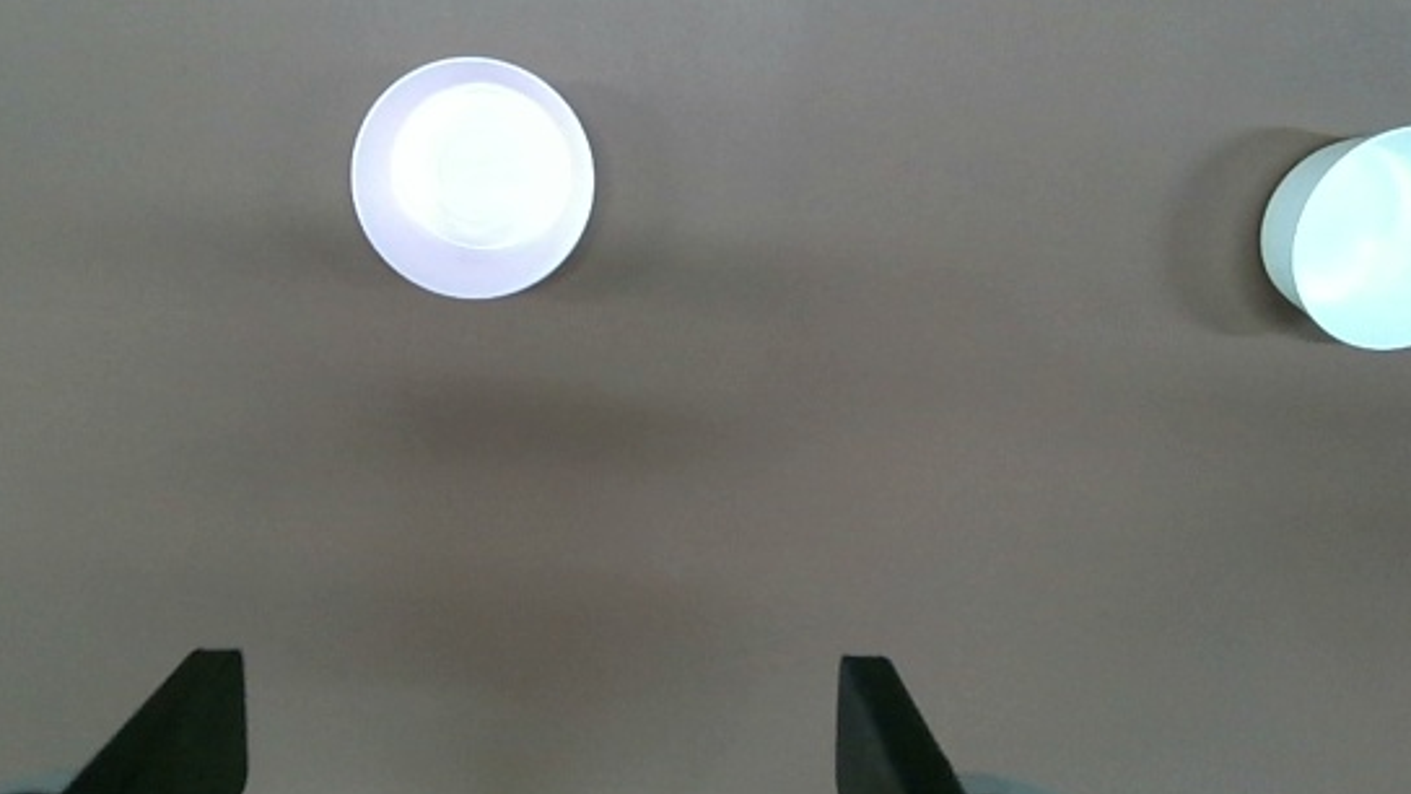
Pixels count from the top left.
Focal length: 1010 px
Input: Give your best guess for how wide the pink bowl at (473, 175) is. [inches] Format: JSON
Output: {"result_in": 4.9}
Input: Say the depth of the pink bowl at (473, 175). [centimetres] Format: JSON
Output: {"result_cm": 54.1}
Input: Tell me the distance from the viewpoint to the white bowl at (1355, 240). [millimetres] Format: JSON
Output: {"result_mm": 545}
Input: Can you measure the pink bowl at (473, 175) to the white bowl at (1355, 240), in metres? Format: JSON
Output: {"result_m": 0.482}
